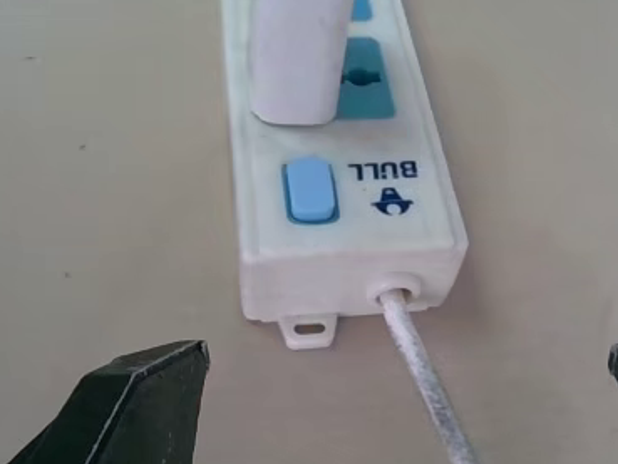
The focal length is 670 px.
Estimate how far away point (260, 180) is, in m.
0.17
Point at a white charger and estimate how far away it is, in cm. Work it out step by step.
Pixel: (297, 19)
Opposite edges: (251, 8), (352, 12)
Span in pixels = √((352 - 251)² + (12 - 8)²) = 101 px
Actual span ≈ 2.2 cm
Distance from the camera = focal length · actual span / span in pixels = 670 · 2.2 / 101 = 14.6 cm
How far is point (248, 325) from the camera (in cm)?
18.6
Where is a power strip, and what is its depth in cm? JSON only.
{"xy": [352, 232], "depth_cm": 16.1}
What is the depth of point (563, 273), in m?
0.20
